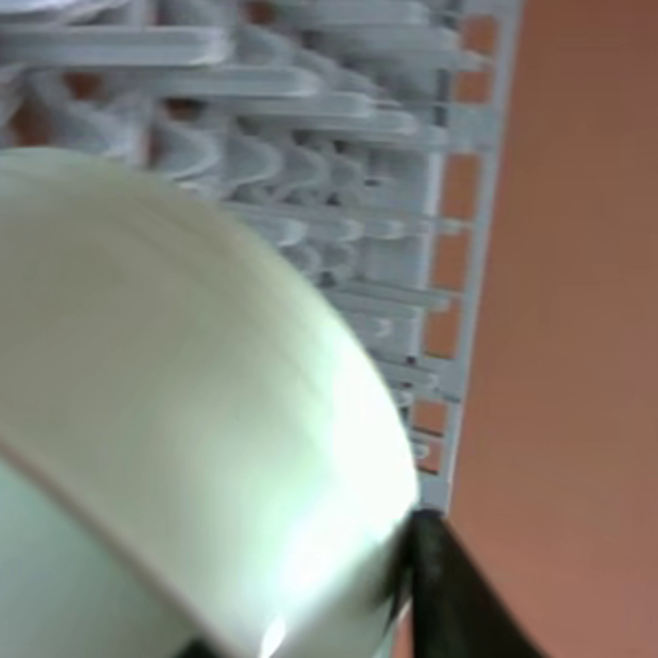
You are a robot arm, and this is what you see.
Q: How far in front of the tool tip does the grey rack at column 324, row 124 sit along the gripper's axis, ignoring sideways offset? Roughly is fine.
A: The fingertips would draw level with the grey rack at column 324, row 124 after a forward move of 31 cm.
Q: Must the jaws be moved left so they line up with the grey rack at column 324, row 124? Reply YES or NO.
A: YES
